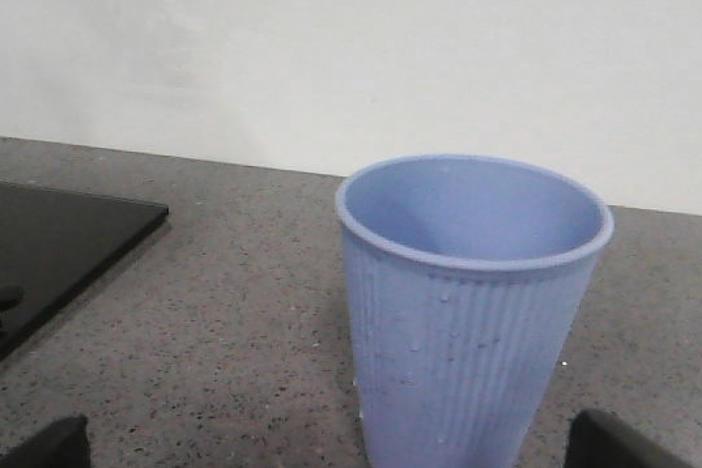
how much do i slide the jaws over and up or down so they're lined up on the pale blue ribbed cup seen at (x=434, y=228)
Answer in a sentence.
=> For a straight-on approach to the pale blue ribbed cup, shift the end effector 3.8 centimeters to the right and 0.7 centimeters up.
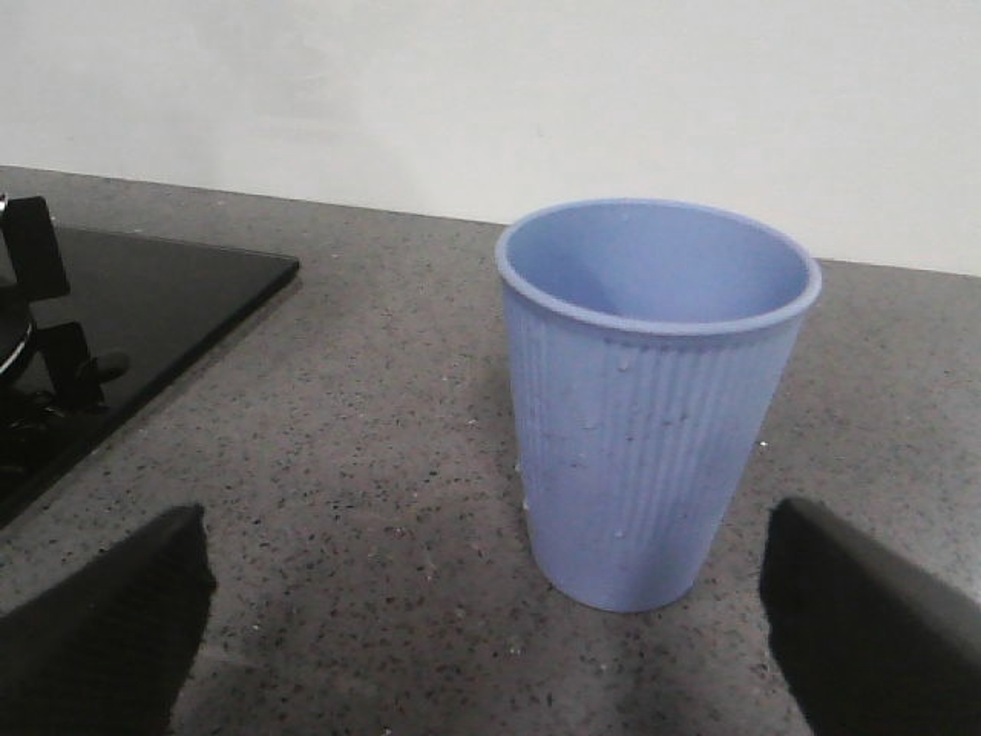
how much do i slide the jaws over and up or down so they're lined up on the pale blue ribbed cup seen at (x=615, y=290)
Answer in a sentence.
=> For a straight-on approach to the pale blue ribbed cup, shift the end effector 3.9 centimeters to the right and 0.5 centimeters up.
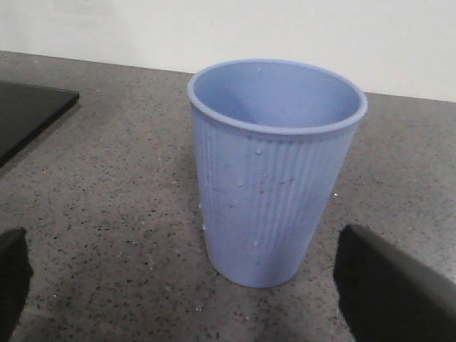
how much do i slide the jaws over and up or down so they're lined up on the pale blue ribbed cup
Answer in a sentence.
=> For a straight-on approach to the pale blue ribbed cup, shift the end effector 3.8 centimeters to the right and 1.2 centimeters up.
